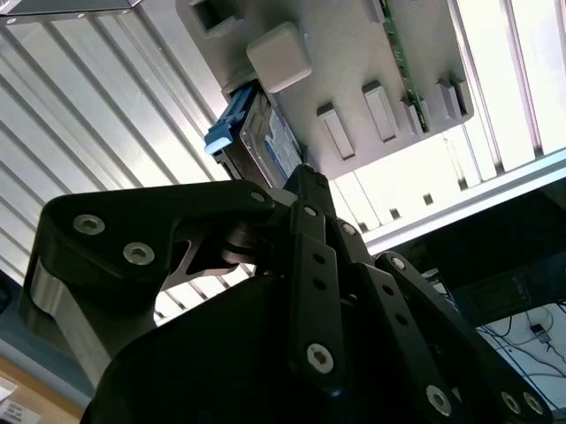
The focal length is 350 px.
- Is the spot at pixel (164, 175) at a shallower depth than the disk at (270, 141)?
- nope
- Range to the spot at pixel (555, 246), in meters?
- 1.028m
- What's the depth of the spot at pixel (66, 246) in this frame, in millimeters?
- 73mm
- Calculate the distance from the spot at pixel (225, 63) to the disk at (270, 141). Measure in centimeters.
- 11.8cm
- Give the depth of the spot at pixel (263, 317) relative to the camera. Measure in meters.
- 0.078m
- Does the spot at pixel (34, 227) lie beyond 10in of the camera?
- yep
